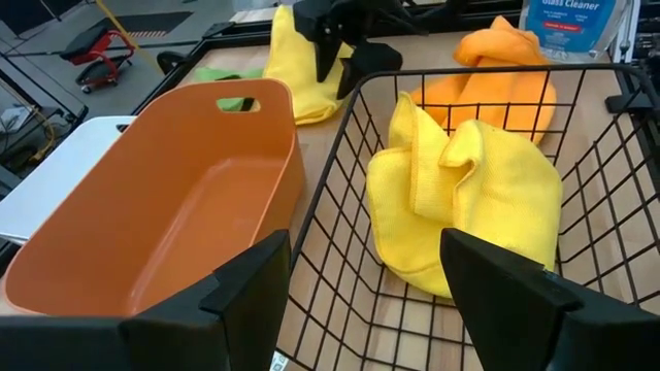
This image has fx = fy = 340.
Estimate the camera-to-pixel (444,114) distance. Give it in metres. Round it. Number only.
0.41

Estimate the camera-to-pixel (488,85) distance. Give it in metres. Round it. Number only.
0.40

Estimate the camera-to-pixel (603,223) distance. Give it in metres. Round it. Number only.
0.31

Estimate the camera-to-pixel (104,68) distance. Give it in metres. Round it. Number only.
2.98

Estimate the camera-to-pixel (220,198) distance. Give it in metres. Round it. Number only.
0.44

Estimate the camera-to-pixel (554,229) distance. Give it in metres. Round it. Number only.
0.27

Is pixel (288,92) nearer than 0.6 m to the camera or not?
Yes

